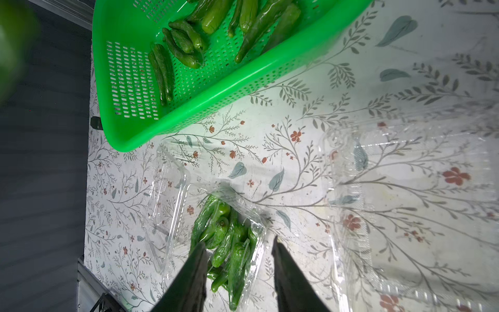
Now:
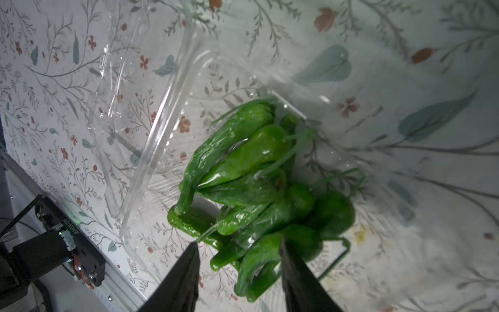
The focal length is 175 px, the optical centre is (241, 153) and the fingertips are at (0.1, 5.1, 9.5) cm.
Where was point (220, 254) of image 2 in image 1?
[216, 280]
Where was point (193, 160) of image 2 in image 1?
[194, 226]
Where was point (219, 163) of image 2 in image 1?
[207, 225]
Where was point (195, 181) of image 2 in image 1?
[197, 237]
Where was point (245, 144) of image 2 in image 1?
[212, 211]
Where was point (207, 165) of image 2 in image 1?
[201, 227]
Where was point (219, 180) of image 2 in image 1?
[209, 235]
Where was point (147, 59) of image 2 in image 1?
[171, 182]
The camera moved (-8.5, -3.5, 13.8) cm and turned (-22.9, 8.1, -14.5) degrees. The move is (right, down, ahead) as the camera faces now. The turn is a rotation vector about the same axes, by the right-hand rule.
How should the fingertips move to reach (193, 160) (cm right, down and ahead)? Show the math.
Same point in image 1: (194, 226)
Lens distortion: small
Corrected for the turn = (194, 226) rotated by (22.9, -8.1, 14.5) degrees = (162, 138)
Shift in x = 162 - 193 = -31 px
Pixels from centre = 162 - 241 = -79 px
Depth = (focal length * move right - pixels from centre * move ahead) / shift = (175 * (-8.5) - (-79) * 13.8) / (-31) = (-1487.5 - (-1090.2)) / (-31) = -397.3 / (-31) = 12.8 cm
Right of the camera = (x - centre x) * depth / focal length = (193 - 241) * 12.8 / 175 = -3.5 cm
Down from the camera = (y - centre y) * depth / focal length = (160 - 153) * 12.8 / 175 = 0.5 cm
From the fingertips = (right, down, depth) - fingertips = (-3.5, 0.5, 12.8) - (0.1, 5.1, 9.5) = (-3.6, -4.6, 3.3) cm
Between the fingers? no
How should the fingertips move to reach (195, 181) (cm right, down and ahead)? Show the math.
Same point in image 1: (197, 237)
Lens distortion: small, but non-square pixels can throw off triangulation
Depth by eye: about 12.9 cm
Right of the camera = (x - centre x) * depth / focal length = (195 - 241) * 12.9 / 175 = -3.4 cm
Down from the camera = (y - centre y) * depth / focal length = (181 - 153) * 12.9 / 175 = 2.1 cm
From the fingertips = (right, down, depth) - fingertips = (-3.4, 2.1, 12.9) - (0.1, 5.1, 9.5) = (-3.5, -3.0, 3.4) cm
Between the fingers? no
